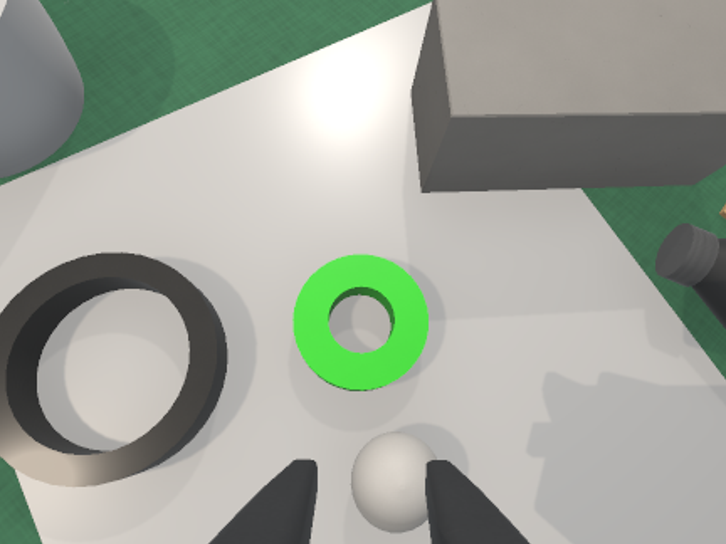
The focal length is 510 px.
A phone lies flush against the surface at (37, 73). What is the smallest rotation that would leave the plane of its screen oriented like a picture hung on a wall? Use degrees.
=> ~2 deg
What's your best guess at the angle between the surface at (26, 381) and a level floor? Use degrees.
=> ~90 deg
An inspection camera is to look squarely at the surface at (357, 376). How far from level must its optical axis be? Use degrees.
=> ~90 deg
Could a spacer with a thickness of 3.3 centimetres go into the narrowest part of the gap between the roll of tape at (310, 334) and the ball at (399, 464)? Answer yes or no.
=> no
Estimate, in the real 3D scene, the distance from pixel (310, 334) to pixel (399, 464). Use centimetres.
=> ~7.0 centimetres
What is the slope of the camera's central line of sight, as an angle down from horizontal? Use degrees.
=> ~75 deg
